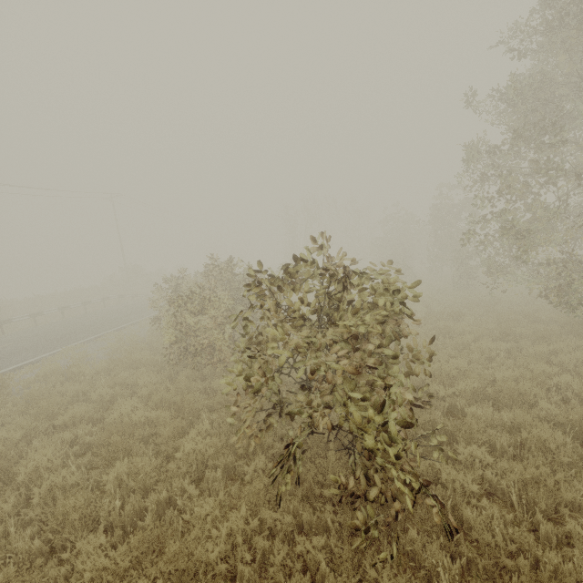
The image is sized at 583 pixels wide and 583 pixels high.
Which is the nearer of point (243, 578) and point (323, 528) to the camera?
point (243, 578)

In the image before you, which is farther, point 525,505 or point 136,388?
point 136,388

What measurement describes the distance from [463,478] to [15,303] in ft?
111

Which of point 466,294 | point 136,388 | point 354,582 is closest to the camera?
point 354,582

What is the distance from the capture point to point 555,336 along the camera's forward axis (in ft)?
27.6

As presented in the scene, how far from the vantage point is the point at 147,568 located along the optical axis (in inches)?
129

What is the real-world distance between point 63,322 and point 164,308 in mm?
11558

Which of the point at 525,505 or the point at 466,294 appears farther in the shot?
the point at 466,294

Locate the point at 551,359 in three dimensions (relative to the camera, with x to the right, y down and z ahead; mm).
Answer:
(6677, 1742, 7484)

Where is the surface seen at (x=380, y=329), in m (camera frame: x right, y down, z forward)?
(1.17, 0.50, 3.82)

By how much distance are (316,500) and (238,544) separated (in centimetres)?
127

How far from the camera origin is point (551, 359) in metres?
7.48

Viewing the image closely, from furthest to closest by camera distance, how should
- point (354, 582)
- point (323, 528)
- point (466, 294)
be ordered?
point (466, 294)
point (323, 528)
point (354, 582)

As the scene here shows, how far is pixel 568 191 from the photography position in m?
9.34

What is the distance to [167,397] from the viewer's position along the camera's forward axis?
7.05 meters

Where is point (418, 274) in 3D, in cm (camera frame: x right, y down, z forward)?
(1157, -153, 2653)

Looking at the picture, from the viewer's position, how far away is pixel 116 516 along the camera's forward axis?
13.4ft

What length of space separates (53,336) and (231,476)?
1521 centimetres

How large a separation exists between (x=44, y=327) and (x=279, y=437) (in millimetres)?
19405

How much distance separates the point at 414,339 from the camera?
4.11m

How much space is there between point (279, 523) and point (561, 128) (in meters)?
11.5

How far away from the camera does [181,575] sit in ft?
10.7
